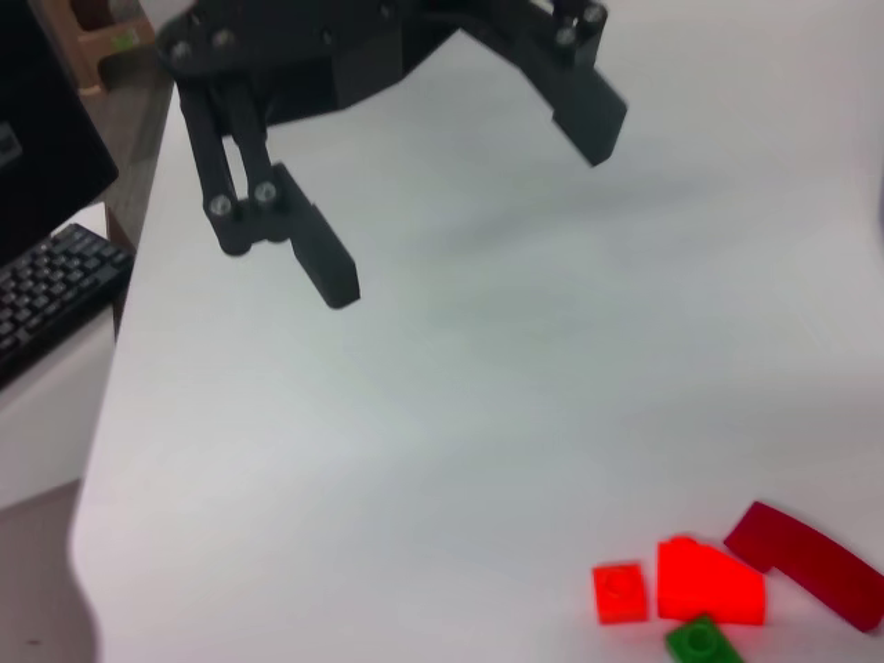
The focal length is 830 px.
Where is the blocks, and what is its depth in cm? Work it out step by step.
Location: (718, 582)
Endpoints: (709, 616), (713, 547)
Apparent size = √((713 - 709)² + (616 - 547)²) = 69 px
Actual size ≈ 2.1 cm
Depth = focal length × actual size / apparent size = 830 × 2.1 / 69 = 25.3 cm
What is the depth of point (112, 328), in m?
0.76
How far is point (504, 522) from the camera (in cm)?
30.3
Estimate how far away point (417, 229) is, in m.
0.42
